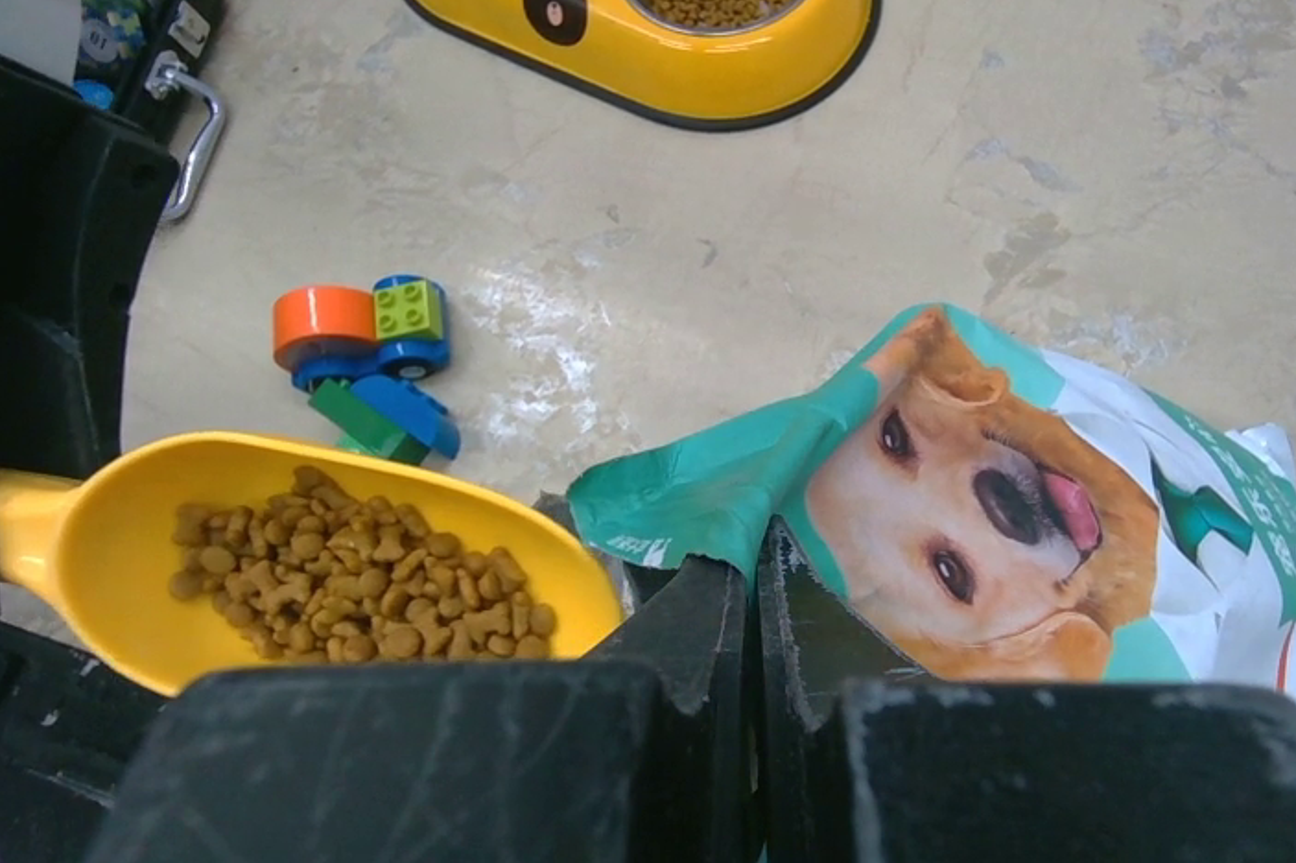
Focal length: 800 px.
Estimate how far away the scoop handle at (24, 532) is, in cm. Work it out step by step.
True size ≈ 2.3 cm
Edges: (19, 583), (31, 474)
Size in pixels = sqrt((31 - 19)^2 + (583 - 474)^2) = 110 px
Distance = focal length * true size / size in pixels = 800 * 2.3 / 110 = 16.7 cm
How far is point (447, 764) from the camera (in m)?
0.032
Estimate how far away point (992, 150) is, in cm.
51.3
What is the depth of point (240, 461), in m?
0.180
